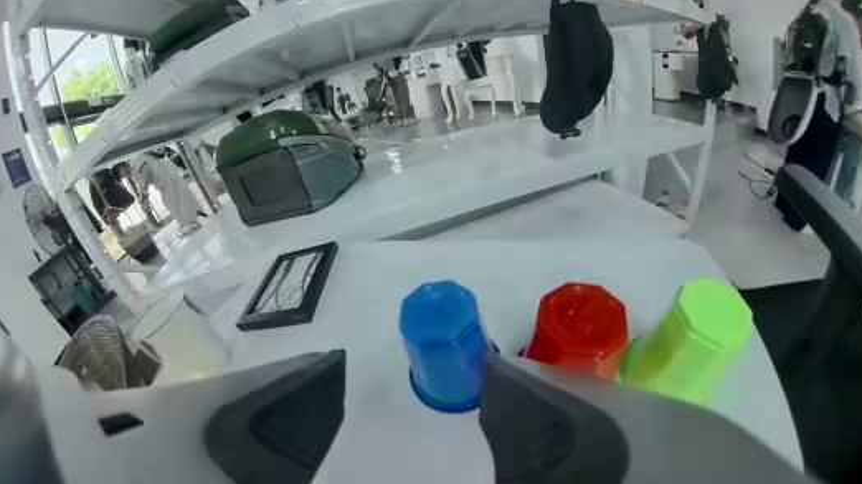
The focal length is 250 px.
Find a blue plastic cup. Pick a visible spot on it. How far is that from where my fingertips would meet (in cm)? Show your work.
Where the fingertips would meet: at (399, 346), depth ~ 10.7 cm
Blue plastic cup: at (446, 342), depth ~ 12.3 cm
Ahead = object depth - fingertip depth = 12.3 - 10.7 = 1.6 cm
Right of the fingertips ~ 2.4 cm
Down from the fingertips ~ 0.6 cm
Total distance = sqrt(ahead**2 + right**2 + down**2) = sqrt(1.6**2 + 2.4**2 + 0.6**2) = 2.9 cm
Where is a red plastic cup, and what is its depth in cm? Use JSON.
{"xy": [582, 326], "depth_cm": 10.3}
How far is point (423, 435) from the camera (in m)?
0.140
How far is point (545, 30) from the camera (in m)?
0.839
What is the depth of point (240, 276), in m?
0.452
